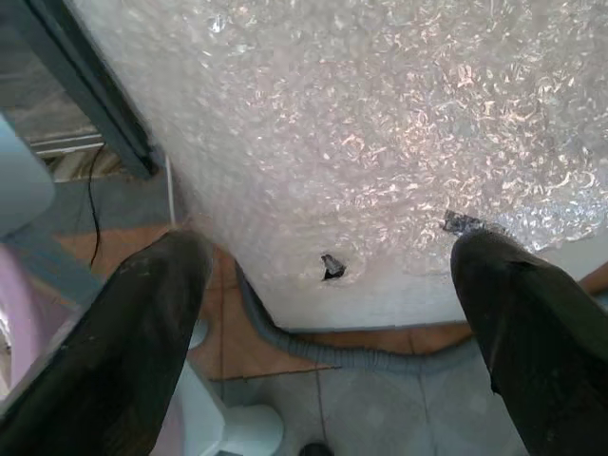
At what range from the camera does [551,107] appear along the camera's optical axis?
177mm

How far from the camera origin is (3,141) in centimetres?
34.2

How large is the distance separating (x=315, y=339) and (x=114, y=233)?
54.9cm

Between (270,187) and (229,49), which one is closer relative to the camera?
(229,49)

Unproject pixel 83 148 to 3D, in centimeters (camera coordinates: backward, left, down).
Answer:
(-102.6, 60.0, -21.1)

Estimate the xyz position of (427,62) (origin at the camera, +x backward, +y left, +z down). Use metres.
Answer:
(-0.165, -0.052, -0.071)

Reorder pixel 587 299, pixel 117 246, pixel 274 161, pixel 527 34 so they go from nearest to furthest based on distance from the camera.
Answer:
pixel 587 299 < pixel 527 34 < pixel 274 161 < pixel 117 246

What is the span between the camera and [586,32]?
6.08 inches

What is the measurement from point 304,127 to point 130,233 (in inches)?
33.02

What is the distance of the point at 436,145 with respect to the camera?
19.5 cm

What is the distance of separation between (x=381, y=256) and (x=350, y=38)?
0.15 meters

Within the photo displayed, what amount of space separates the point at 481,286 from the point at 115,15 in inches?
6.98

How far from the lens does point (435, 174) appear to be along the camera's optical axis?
0.685ft

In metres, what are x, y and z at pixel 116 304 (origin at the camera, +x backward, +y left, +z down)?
(-0.065, 0.032, 0.013)

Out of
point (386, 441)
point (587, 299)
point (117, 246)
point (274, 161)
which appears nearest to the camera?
point (587, 299)

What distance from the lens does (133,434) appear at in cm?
6.4

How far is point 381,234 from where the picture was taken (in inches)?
9.77

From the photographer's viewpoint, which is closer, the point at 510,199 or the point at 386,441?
the point at 510,199

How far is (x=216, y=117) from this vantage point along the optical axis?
0.645 feet

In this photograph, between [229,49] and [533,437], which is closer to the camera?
[533,437]

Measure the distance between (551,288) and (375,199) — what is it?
0.16 meters

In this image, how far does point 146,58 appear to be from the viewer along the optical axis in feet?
0.58

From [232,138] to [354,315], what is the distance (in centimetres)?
49.1
